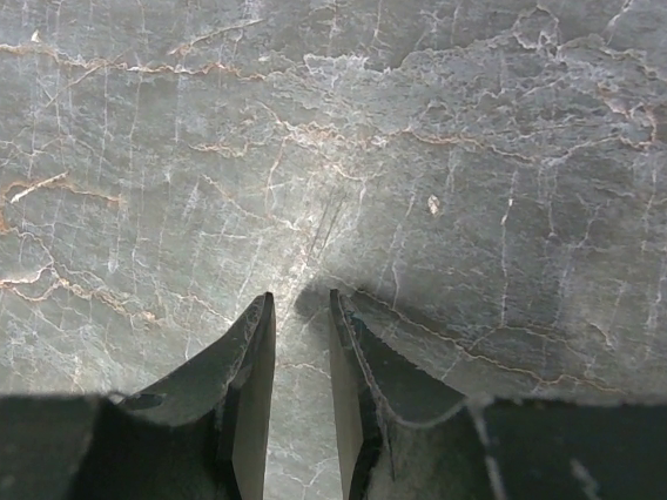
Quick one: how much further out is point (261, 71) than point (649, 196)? approx. 1.3 inches
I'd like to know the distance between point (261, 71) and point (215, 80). approx. 0.7 inches
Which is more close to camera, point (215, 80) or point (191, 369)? point (191, 369)
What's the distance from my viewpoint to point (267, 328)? approx. 4.8 inches
